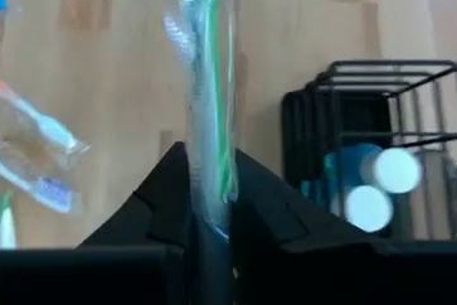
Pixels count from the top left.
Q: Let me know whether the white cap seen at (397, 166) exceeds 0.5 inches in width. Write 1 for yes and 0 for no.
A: 1
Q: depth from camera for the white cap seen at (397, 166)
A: Close to 21.0 centimeters.
